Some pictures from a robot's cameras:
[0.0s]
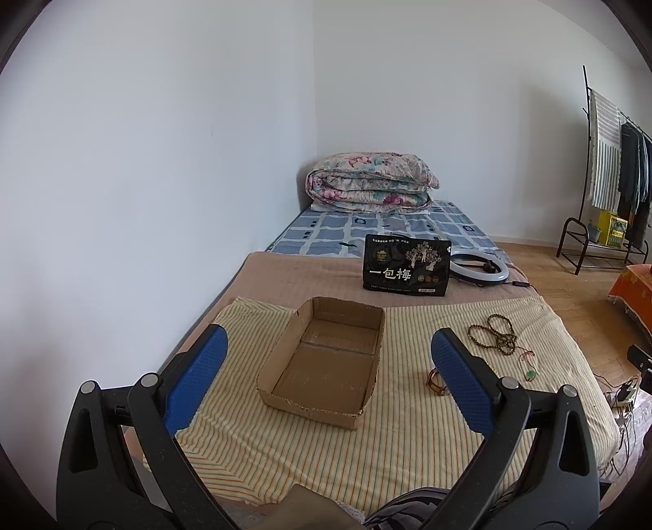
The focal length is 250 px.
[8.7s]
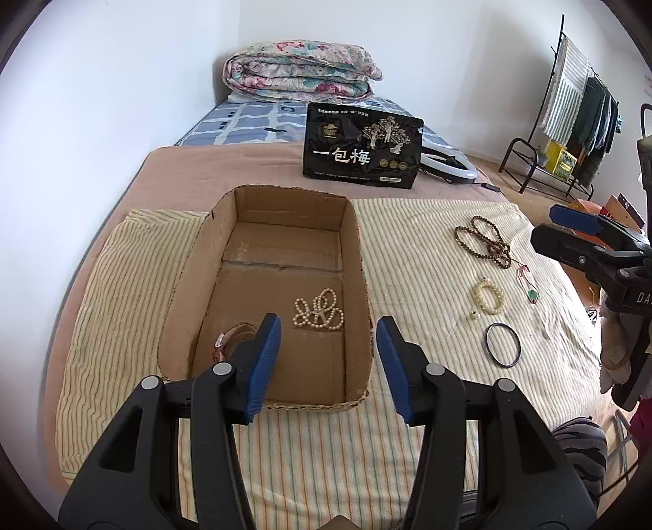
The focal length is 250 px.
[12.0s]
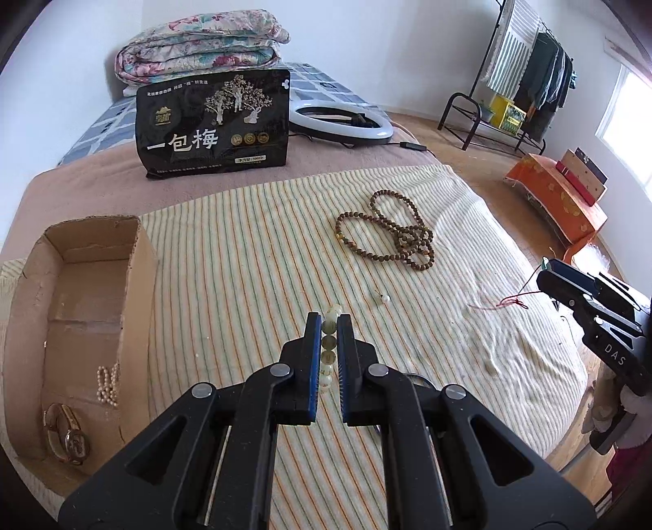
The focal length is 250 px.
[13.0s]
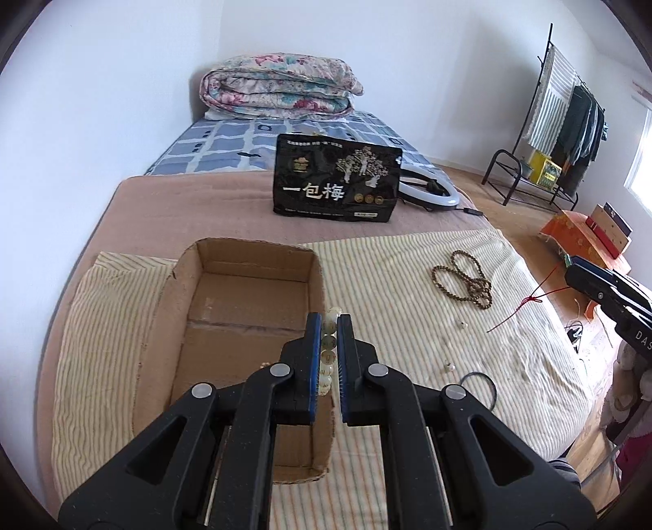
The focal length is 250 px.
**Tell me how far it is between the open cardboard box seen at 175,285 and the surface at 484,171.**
about 251.1cm

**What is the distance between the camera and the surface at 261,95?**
about 91.5cm

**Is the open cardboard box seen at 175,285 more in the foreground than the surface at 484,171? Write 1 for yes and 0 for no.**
1

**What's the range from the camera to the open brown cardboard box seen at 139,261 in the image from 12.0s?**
about 16.8cm

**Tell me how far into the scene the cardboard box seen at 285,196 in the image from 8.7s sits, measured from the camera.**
about 33.1cm

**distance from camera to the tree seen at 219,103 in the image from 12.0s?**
about 28.1cm

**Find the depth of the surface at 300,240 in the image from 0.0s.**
about 105.7cm

